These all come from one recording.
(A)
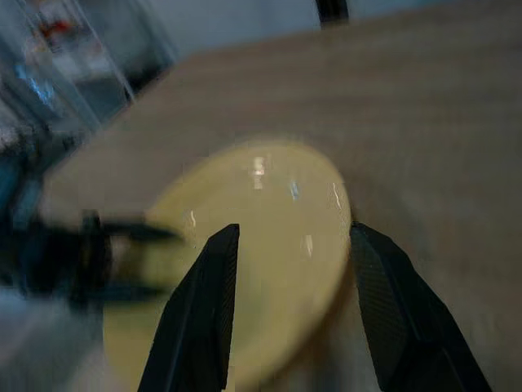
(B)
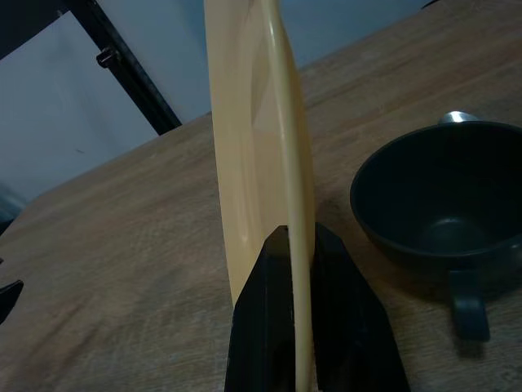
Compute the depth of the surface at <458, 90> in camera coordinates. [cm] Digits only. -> 31.1
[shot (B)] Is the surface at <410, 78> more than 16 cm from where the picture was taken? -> Yes
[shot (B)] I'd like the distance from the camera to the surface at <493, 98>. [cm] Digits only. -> 27.8
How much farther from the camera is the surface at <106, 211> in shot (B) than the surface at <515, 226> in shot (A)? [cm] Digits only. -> 31.6
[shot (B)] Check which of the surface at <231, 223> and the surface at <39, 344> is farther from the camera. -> surface at <39, 344>
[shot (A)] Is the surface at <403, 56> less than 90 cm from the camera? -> Yes
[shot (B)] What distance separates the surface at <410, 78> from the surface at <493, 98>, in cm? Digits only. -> 10.8
